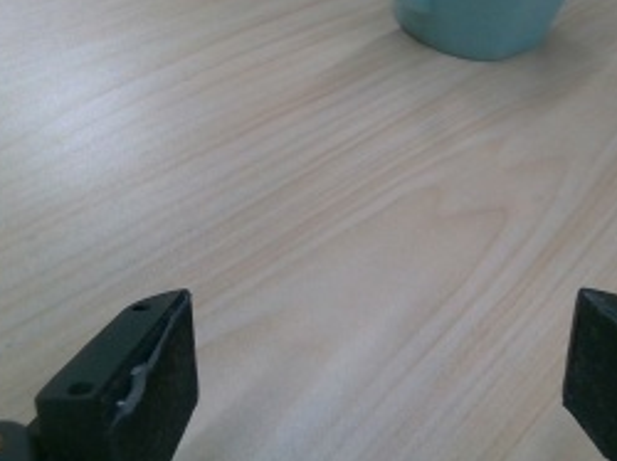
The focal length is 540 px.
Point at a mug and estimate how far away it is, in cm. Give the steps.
Pixel: (482, 25)
Edge pixels: (403, 27), (549, 27)
Size in pixels = 549 - 403 = 146 px
Physical size: about 6.2 cm
Distance = focal length * physical size / size in pixels = 540 * 6.2 / 146 = 22.9 cm
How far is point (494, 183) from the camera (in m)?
0.184
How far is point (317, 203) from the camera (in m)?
0.170
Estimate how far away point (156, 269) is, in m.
0.149
